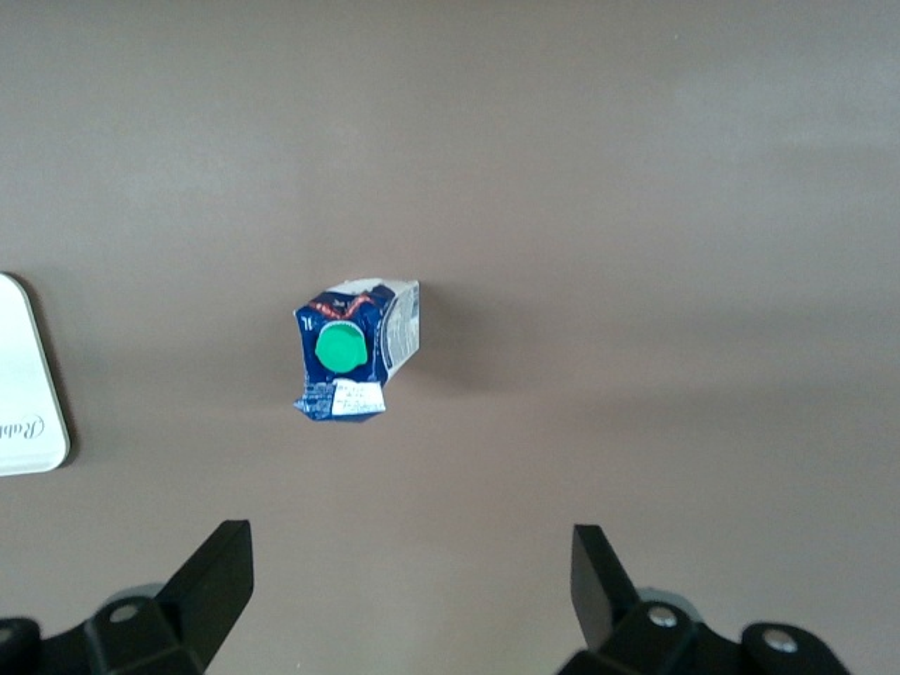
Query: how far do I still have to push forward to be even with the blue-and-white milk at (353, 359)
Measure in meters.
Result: That'd be 0.194m.
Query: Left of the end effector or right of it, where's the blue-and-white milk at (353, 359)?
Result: Left, as far as I can tell.
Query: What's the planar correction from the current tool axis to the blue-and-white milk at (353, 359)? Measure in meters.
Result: It's 0.052m to the left and 0.025m up in the gripper's frame.
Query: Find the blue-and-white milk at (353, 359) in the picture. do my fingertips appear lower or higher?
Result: In the picture, the fingertips appear lower than the blue-and-white milk at (353, 359).
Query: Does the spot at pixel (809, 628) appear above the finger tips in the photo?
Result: No.
